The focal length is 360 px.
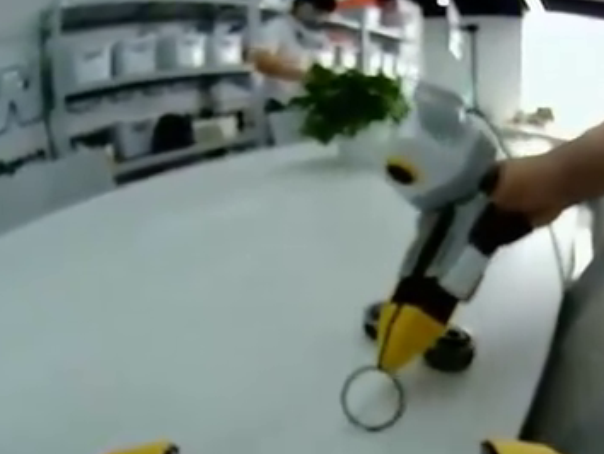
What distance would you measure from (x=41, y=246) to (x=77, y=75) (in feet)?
5.118

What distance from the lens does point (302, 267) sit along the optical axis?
44.2cm

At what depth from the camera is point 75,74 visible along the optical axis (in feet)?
5.435

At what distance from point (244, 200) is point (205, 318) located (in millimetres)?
430

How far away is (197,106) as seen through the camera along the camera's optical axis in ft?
9.429

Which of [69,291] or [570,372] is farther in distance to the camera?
[69,291]

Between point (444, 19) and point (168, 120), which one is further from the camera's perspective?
point (444, 19)

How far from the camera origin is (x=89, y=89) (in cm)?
176.8

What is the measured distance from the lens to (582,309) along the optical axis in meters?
0.306

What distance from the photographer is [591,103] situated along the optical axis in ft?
11.290

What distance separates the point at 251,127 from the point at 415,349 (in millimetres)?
3039

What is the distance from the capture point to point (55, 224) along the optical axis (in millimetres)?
790

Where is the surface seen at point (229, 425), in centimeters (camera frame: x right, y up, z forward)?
(-5.2, -13.4, 21.8)

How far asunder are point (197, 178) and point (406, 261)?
0.896 metres

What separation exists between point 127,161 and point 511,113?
183.94 inches

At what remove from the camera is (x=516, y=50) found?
3.994 metres

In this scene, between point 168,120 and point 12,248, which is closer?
point 12,248

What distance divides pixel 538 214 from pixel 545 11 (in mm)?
5411

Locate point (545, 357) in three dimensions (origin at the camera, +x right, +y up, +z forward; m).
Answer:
(0.208, -0.105, 0.245)

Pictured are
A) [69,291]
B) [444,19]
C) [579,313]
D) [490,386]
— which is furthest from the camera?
[444,19]

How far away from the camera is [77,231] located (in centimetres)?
69.9

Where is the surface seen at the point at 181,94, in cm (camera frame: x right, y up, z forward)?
(-98.8, 111.1, 275.0)

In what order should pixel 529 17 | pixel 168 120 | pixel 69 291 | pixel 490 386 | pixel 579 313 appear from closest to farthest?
pixel 490 386, pixel 579 313, pixel 69 291, pixel 168 120, pixel 529 17
